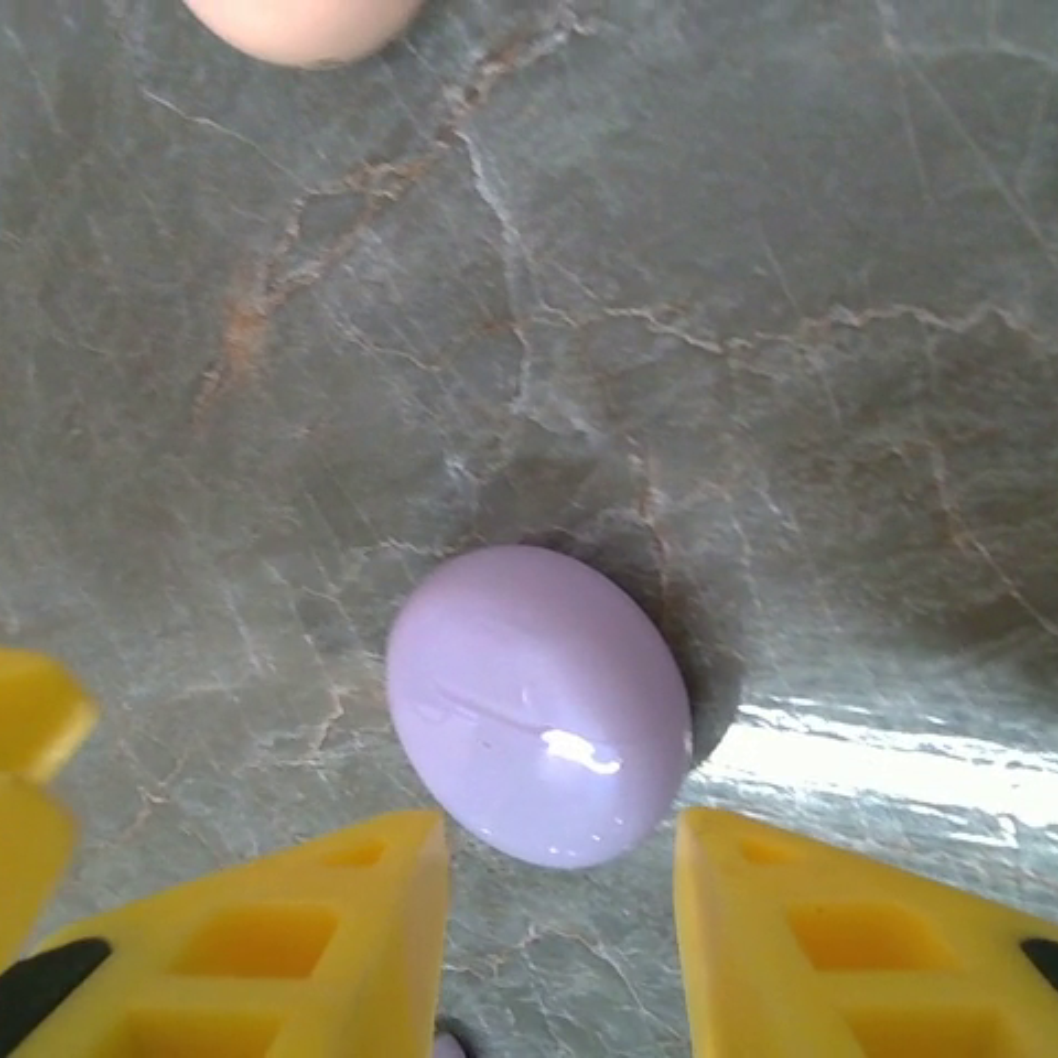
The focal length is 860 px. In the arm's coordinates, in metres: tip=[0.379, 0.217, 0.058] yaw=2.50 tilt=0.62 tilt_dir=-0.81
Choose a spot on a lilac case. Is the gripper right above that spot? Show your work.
Lilac case: at (538, 702)
Going straight down, the gripper lands at: (662, 744)
Error right in the picture ≈ -0.015 m
Error up in the picture ≈ 0.004 m
Picture right, in the arm's axes = (cos(yaw), sin(yaw)) = (cos(2.50), sin(2.50)) = (-0.801, 0.598)
Picture up, in the arm's axes = (-sin(yaw), cos(yaw)) = (-0.598, -0.801)
Move = error right * picture right + error up * picture up = -0.015 * (-0.801, 0.598) + 0.004 * (-0.598, -0.801) = (0.010, -0.012) m
Goal = tip + move = (0.379, 0.217) + (0.010, -0.012) = (0.389, 0.205) m
Distance to move = sqrt(0.010^2 + (-0.012)^2) = 0.016 m
Lined up (within 0.02 m)? 0.016 < 0.02, so yes
